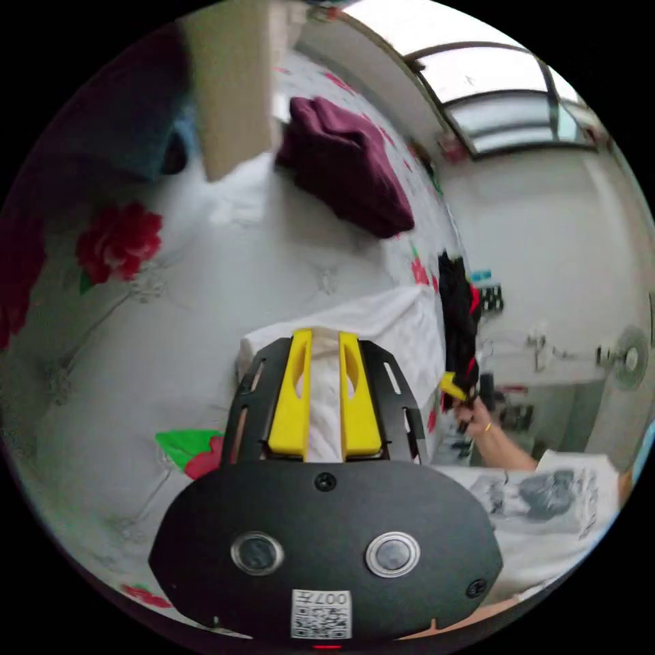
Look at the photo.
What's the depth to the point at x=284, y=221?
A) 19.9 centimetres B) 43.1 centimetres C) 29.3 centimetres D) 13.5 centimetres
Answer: A) 19.9 centimetres
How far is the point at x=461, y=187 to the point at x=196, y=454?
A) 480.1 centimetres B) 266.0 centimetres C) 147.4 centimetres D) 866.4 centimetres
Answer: B) 266.0 centimetres
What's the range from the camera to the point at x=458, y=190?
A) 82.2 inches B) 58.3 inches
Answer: B) 58.3 inches
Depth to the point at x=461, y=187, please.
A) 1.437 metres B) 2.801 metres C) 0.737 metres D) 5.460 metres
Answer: A) 1.437 metres
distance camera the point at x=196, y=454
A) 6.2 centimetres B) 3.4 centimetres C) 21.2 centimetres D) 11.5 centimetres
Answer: D) 11.5 centimetres
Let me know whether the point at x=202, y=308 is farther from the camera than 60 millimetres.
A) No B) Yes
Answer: B) Yes
